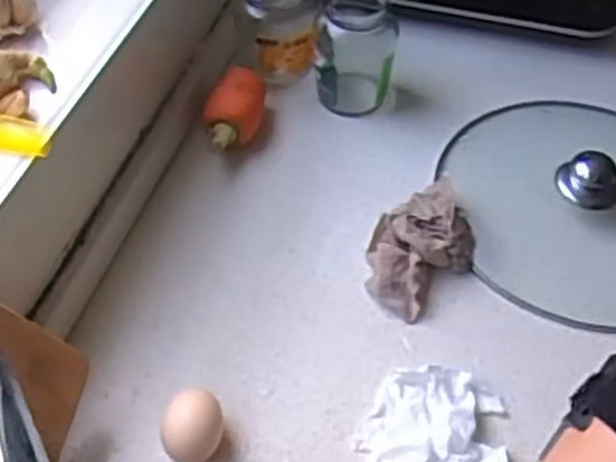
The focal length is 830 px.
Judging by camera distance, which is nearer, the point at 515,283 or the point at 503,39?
the point at 515,283

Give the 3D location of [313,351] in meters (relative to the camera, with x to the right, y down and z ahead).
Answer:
(0.004, 0.093, 0.671)

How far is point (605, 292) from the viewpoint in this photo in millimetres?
705

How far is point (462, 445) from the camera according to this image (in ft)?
2.009

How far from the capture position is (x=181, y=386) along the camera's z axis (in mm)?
650

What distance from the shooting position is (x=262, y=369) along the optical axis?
0.659 metres

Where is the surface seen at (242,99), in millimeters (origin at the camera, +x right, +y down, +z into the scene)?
(-63, -125, 782)

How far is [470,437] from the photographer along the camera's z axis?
0.613m

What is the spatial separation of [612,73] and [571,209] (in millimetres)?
224

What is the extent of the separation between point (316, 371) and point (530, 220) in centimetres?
23.3

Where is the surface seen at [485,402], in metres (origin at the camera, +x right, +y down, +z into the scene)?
(0.132, 0.125, 0.642)

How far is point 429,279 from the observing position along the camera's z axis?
70.3 centimetres

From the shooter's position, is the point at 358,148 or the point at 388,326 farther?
the point at 358,148

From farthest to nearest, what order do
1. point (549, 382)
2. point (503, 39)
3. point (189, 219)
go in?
point (503, 39), point (189, 219), point (549, 382)

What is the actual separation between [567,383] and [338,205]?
9.65 inches

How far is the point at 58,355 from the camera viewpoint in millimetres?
570

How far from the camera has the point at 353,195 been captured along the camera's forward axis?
30.53 inches

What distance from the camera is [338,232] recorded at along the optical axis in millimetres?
748

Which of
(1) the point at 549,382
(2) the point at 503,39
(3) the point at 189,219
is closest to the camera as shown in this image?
(1) the point at 549,382

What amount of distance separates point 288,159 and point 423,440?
30.1 cm

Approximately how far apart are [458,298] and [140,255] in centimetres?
27.3

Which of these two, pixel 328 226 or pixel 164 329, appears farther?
pixel 328 226

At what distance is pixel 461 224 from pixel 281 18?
0.872ft
